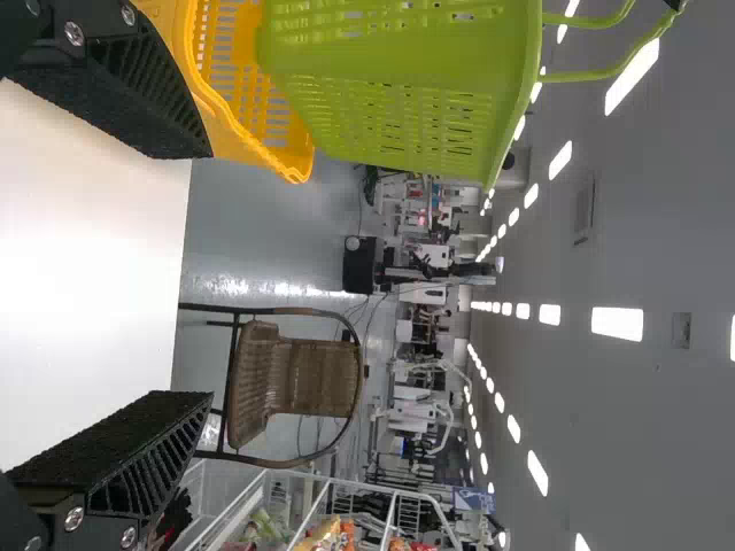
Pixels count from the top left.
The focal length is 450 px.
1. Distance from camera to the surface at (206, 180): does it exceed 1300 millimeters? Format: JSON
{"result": true}
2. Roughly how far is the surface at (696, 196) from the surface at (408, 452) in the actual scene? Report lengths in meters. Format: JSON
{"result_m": 6.347}
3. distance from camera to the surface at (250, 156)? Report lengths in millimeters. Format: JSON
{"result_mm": 403}
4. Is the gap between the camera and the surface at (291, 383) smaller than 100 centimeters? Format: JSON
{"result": false}
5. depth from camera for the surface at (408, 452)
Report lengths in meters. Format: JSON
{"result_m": 8.009}
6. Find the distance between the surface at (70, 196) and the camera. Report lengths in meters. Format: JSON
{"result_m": 0.429}
